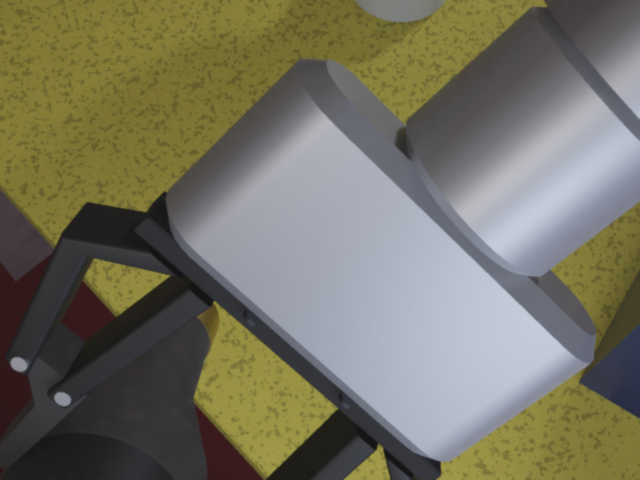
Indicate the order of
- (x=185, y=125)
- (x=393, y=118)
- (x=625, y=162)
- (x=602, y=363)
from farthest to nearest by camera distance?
(x=185, y=125) → (x=602, y=363) → (x=393, y=118) → (x=625, y=162)

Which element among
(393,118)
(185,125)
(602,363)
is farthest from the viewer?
(185,125)

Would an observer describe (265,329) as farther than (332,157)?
Yes

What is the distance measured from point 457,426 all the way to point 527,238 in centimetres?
6.1

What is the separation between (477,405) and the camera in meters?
0.239

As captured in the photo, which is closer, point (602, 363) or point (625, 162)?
point (625, 162)

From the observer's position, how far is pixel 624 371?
57.4cm

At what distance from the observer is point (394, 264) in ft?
0.733

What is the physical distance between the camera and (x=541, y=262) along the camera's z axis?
0.214 metres

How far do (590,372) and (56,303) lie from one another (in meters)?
0.439

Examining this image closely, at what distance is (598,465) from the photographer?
1.986 feet

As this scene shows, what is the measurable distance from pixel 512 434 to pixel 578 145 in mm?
447

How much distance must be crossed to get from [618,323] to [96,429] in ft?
1.360

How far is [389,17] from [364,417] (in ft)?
1.740

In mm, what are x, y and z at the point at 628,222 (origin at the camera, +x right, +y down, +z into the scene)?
(222, -13, 675)

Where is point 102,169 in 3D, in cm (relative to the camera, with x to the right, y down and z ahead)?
(-15.8, -5.1, 68.2)

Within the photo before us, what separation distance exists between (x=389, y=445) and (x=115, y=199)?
457 millimetres

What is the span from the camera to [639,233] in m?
0.672

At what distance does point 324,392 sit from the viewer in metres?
0.250

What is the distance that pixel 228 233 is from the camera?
0.736 feet

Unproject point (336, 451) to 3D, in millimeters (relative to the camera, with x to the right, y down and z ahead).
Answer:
(4, 57, 255)

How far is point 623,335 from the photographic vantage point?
0.549 m
